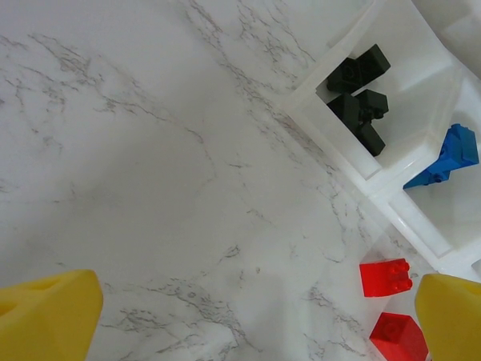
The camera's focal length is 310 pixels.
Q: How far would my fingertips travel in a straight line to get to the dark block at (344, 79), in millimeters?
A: 286
